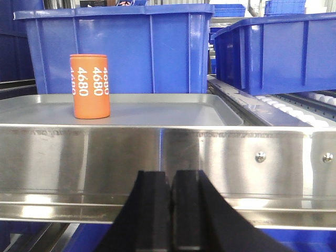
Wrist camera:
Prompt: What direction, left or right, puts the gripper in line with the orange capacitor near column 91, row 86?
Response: My answer: left.

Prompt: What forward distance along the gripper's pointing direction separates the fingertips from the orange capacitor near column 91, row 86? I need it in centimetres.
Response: 21.9 centimetres more.

